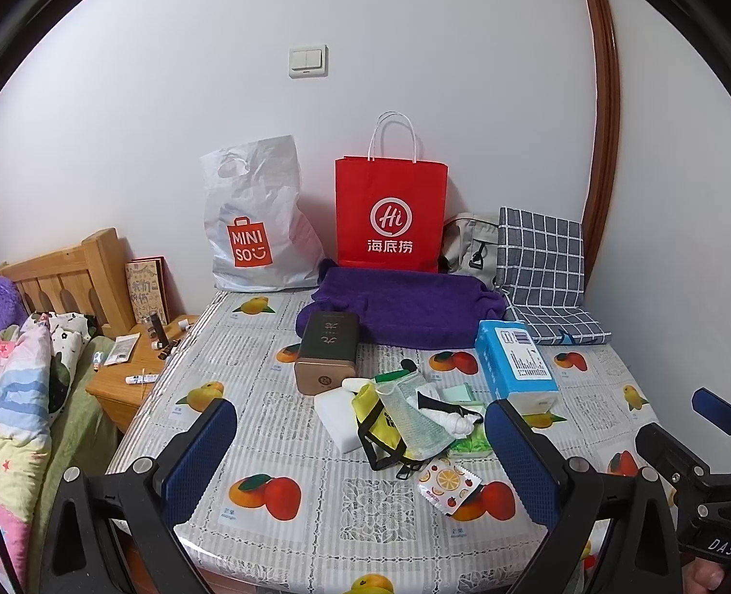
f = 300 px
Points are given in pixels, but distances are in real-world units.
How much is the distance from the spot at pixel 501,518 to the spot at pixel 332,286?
50.8 centimeters
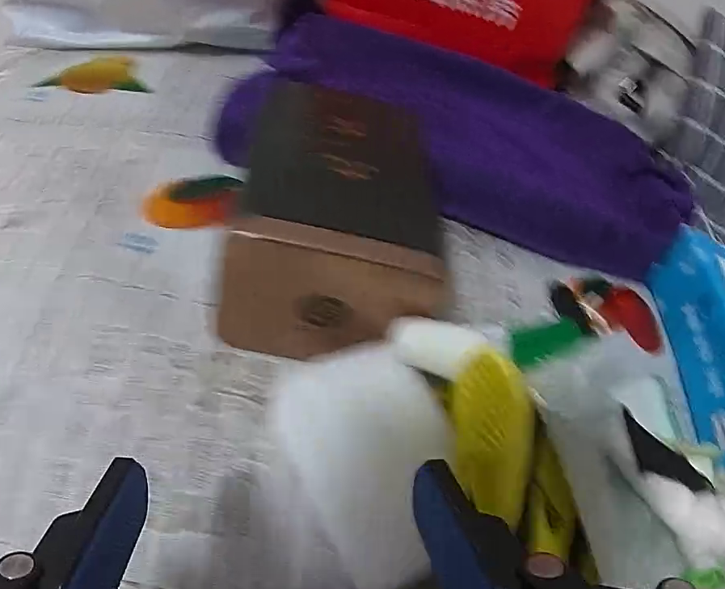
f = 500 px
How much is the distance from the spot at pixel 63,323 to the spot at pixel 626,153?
47.0 centimeters
